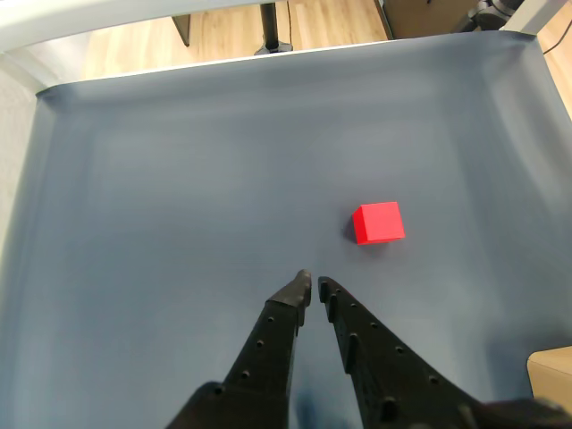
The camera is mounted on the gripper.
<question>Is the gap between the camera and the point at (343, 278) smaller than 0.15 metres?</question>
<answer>nope</answer>
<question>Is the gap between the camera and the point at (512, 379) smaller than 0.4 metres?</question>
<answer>yep</answer>
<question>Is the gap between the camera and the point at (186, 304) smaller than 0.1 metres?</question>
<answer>nope</answer>
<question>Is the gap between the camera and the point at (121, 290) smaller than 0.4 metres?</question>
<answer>yep</answer>
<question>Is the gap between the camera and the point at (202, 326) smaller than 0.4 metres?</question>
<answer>yep</answer>
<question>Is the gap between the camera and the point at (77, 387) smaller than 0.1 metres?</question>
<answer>nope</answer>
